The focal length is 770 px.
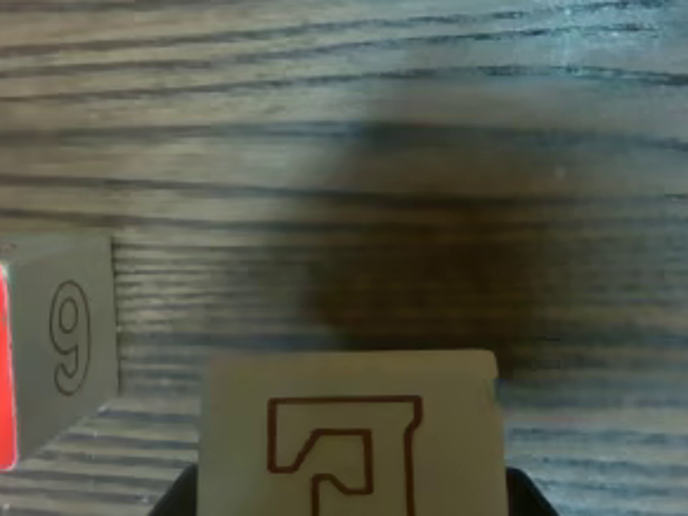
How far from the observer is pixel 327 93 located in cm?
12.2

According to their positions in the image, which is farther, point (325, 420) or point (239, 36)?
point (239, 36)

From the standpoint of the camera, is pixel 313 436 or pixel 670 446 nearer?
pixel 313 436

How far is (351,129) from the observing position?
0.123 meters

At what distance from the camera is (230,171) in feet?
0.417

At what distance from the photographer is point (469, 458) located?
8.0 centimetres

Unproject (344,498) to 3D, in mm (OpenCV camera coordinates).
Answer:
(0, 24, 79)

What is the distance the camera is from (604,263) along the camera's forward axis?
119 millimetres

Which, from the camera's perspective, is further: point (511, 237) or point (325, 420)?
point (511, 237)

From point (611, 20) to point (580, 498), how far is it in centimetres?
7.6

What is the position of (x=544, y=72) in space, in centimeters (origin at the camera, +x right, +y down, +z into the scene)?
(3.1, -2.8, 11.6)

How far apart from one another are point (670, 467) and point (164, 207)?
0.093m

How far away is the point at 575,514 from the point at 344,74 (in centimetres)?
8.0

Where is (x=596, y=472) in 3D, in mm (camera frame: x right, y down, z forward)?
(41, 34, 124)

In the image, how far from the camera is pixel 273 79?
0.405 feet

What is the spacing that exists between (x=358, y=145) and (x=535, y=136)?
0.091 feet

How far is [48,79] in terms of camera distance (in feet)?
0.427

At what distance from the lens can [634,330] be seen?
11.9 cm

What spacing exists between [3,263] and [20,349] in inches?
0.48

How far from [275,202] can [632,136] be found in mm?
57

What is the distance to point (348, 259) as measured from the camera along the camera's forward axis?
126 mm
